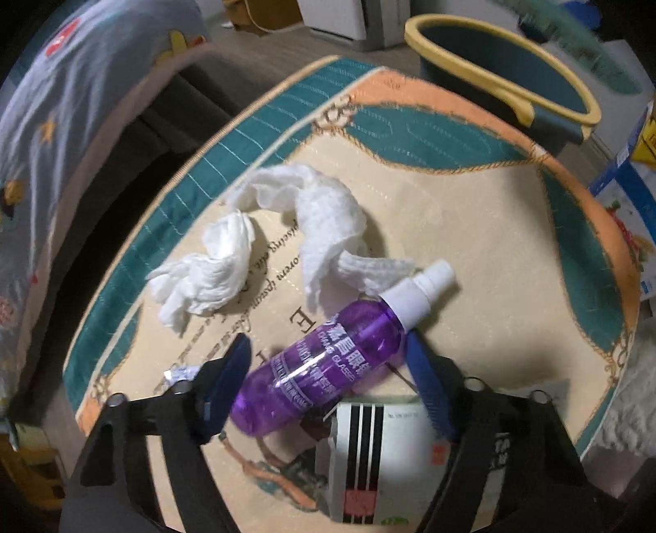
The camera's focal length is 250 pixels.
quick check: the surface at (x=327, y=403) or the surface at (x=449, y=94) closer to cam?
The surface at (x=327, y=403).

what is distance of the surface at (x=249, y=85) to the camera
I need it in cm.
About 61.1 centimetres.

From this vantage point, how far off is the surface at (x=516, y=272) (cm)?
About 11.8 centimetres.

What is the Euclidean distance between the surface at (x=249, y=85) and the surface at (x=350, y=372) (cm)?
About 85.4 centimetres.

